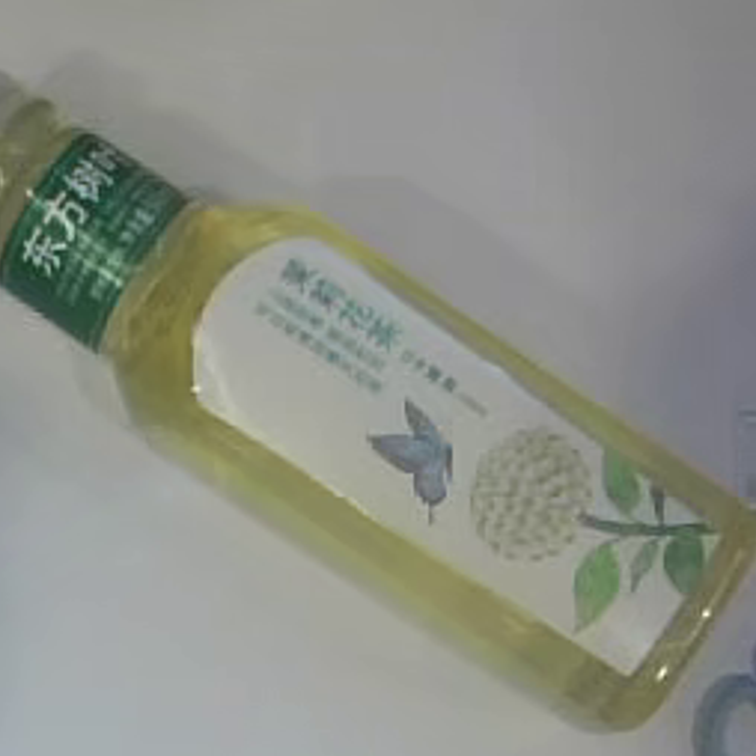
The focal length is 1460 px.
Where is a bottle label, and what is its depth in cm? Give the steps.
Position in the image: (102, 209)
Endpoints: (37, 312), (131, 160)
Apparent span = √((131 − 37)² + (312 − 160)²) = 179 px
Actual span ≈ 3.9 cm
Depth = focal length × actual span / apparent span = 1460 × 3.9 / 179 = 31.8 cm
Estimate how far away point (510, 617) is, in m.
0.313
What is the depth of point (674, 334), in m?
0.381
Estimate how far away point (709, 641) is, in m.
0.375
